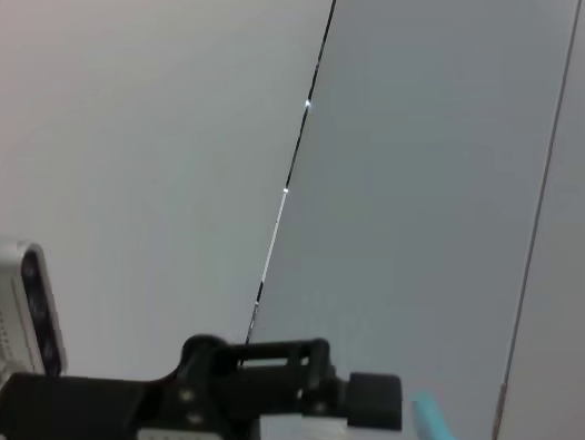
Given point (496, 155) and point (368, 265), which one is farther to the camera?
point (368, 265)

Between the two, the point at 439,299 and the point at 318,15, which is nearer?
the point at 439,299

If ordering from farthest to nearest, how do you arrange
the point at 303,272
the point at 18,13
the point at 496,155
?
the point at 303,272 → the point at 18,13 → the point at 496,155

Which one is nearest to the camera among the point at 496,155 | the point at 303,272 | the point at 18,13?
the point at 496,155

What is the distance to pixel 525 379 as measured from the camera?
1.811 feet

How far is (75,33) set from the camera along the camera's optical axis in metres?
0.761

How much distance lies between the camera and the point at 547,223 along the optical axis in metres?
0.575

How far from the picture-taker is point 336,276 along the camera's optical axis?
0.781 metres

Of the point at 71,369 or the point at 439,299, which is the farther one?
the point at 71,369

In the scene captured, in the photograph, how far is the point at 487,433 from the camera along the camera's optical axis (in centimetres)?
56.6

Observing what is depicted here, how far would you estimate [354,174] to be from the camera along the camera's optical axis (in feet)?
2.648

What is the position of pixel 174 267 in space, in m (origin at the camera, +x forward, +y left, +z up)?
(0.829, 0.145, -0.058)

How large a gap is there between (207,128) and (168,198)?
0.102 metres

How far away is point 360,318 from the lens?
729 millimetres

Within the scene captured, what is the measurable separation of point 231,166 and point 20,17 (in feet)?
0.960

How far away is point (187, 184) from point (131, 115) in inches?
4.17

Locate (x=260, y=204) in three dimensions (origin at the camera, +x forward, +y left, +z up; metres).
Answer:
(0.893, 0.042, 0.021)

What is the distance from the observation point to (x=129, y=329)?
0.803 meters

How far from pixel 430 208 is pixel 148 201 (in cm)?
33.7

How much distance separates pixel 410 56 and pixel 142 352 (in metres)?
0.472

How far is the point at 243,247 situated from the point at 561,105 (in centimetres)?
43.8

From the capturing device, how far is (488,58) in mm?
683

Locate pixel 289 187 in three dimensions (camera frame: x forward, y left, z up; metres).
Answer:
(0.913, 0.004, 0.044)
